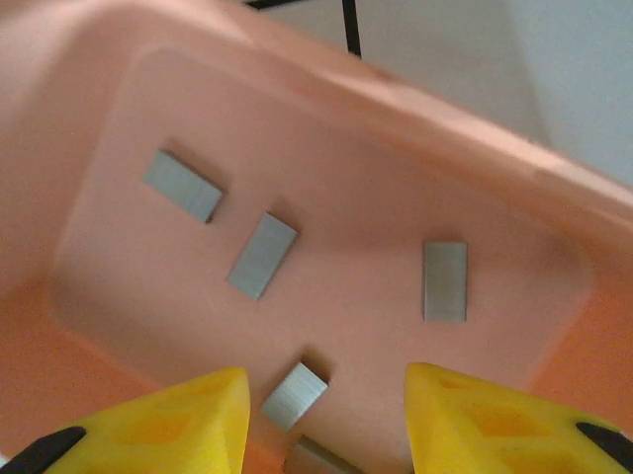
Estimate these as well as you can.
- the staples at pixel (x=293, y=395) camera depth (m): 0.131
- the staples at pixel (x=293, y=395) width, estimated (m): 0.013
